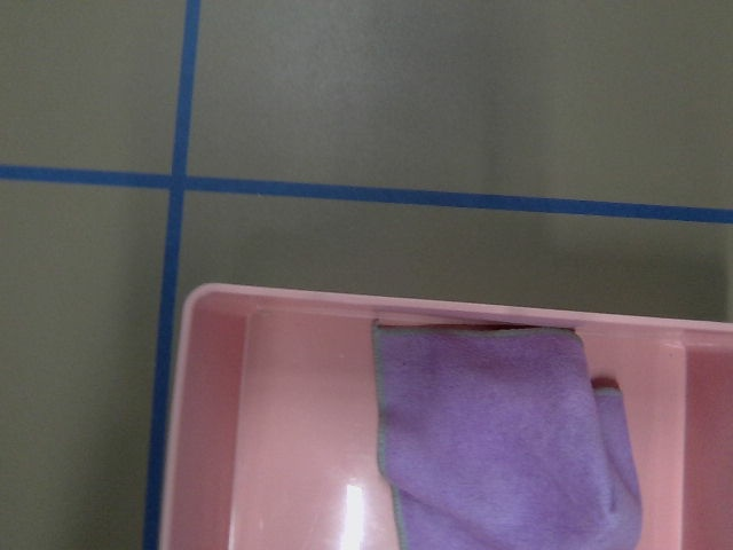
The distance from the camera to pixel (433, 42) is 37.4 cm.
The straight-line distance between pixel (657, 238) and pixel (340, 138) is 23.1 cm.
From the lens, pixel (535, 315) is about 27.3 cm away.
